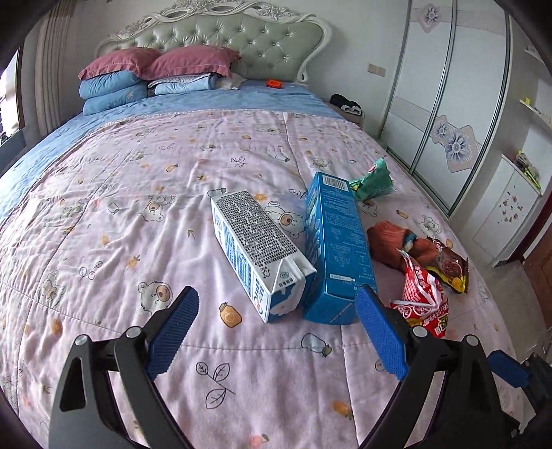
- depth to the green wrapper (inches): 11.4
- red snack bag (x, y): (422,296)
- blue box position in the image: (334,249)
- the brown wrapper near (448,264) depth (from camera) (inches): 8.4
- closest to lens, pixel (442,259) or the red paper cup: Not in frame.
